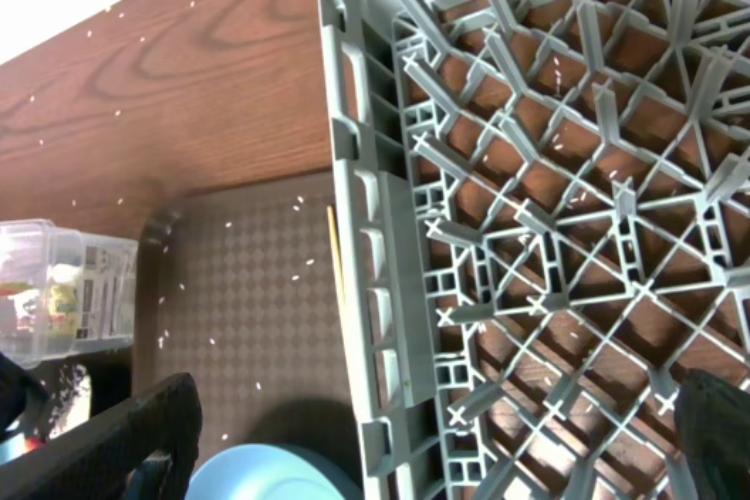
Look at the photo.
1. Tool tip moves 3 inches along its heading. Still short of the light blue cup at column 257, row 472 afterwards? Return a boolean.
True
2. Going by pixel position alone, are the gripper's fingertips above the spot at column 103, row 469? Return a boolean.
True
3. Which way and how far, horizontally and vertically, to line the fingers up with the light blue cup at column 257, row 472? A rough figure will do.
6 inches left; 10 inches down
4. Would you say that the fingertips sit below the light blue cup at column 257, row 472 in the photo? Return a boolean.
False
